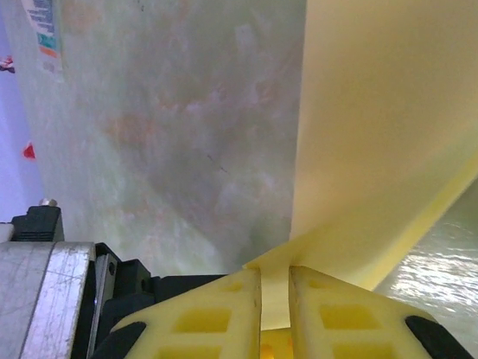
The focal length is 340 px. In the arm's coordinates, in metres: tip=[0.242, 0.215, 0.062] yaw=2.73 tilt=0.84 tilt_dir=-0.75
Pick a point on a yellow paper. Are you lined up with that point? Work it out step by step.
Yellow paper: at (423, 75)
Going straight down, the gripper lands at: (362, 235)
Offset right in the picture: about 0.018 m
Offset up in the picture: about 0.056 m
Picture right, in the arm's axes = (cos(yaw), sin(yaw)) = (cos(2.73), sin(2.73)) = (-0.916, 0.400)
Picture up, in the arm's axes = (-sin(yaw), cos(yaw)) = (-0.400, -0.916)
Move = offset right * picture right + offset up * picture up = 0.018 * (-0.916, 0.400) + 0.056 * (-0.400, -0.916) = (-0.039, -0.044) m
New position = tip + move = (0.242, 0.215) + (-0.039, -0.044) = (0.203, 0.171) m
Distance to move = sqrt((-0.039)^2 + (-0.044)^2) = 0.059 m
Lined up (within 0.02 m)? 0.059 >= 0.02, so no
